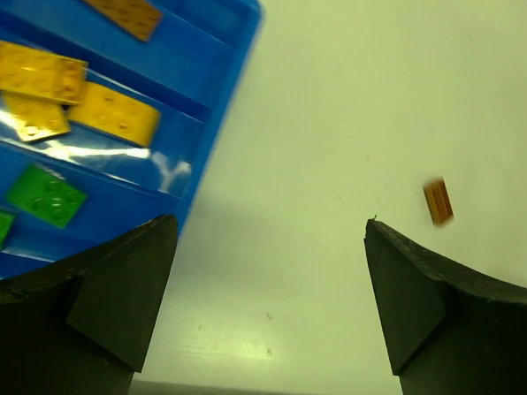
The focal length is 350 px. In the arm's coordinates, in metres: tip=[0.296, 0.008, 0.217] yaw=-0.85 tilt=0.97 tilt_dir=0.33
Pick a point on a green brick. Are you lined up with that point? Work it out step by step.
Green brick: at (40, 193)
Where the gripper would land if it went straight down: (195, 206)
Gap right in the image ~ -0.103 m
Gap up in the image ~ 0.008 m
Image right, in the arm's axes = (cos(yaw), sin(yaw)) = (cos(-0.85), sin(-0.85)) = (0.660, -0.751)
Image up, in the arm's axes = (-sin(yaw), cos(yaw)) = (0.751, 0.660)
Move = gap right * image right + gap up * image up = -0.103 * (0.660, -0.751) + 0.008 * (0.751, 0.660) = (-0.062, 0.083) m
Target = tip + move = (0.296, 0.008) + (-0.062, 0.083) = (0.234, 0.091) m
Length of the move = sqrt((-0.062)**2 + 0.083**2) = 0.104 m
Lined up (within 0.02 m)? 0.104 >= 0.02, so no
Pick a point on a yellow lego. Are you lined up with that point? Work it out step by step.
Yellow lego: at (107, 110)
Where the gripper would land if it went straight down: (195, 206)
Gap right in the image ~ -0.058 m
Gap up in the image ~ 0.072 m
Image right, in the arm's axes = (cos(yaw), sin(yaw)) = (cos(-0.85), sin(-0.85)) = (0.660, -0.751)
Image up, in the arm's axes = (-sin(yaw), cos(yaw)) = (0.751, 0.660)
Move = gap right * image right + gap up * image up = -0.058 * (0.660, -0.751) + 0.072 * (0.751, 0.660) = (0.016, 0.091) m
Target = tip + move = (0.296, 0.008) + (0.016, 0.091) = (0.312, 0.099) m
Length of the move = sqrt(0.016**2 + 0.091**2) = 0.092 m
Lined up (within 0.02 m)? 0.092 >= 0.02, so no
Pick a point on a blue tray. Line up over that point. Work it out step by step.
Blue tray: at (183, 72)
Where the gripper would land if it went straight down: (195, 206)
Gap right in the image ~ 0.007 m (measured in the arm's xy plane; from this camera angle, the point appears left of the landing spot)
Gap up in the image ~ 0.120 m
Image right, in the arm's axes = (cos(yaw), sin(yaw)) = (cos(-0.85), sin(-0.85)) = (0.660, -0.751)
Image up, in the arm's axes = (-sin(yaw), cos(yaw)) = (0.751, 0.660)
Move = gap right * image right + gap up * image up = 0.007 * (0.660, -0.751) + 0.120 * (0.751, 0.660) = (0.095, 0.074) m
Target = tip + move = (0.296, 0.008) + (0.095, 0.074) = (0.391, 0.082) m
Length of the move = sqrt(0.095**2 + 0.074**2) = 0.120 m
Lined up already (within 0.02 m)? 0.120 >= 0.02, so no
